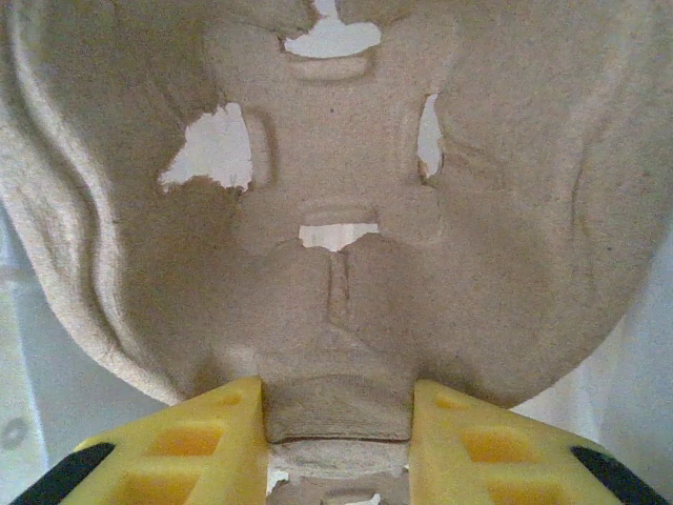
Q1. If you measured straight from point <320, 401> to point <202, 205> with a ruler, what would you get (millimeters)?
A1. 49

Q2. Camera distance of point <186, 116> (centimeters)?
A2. 8.6

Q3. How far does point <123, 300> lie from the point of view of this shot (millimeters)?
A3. 78

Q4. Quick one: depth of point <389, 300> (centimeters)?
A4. 9.2

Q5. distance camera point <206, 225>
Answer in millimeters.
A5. 95

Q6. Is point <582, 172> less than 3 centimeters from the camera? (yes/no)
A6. no

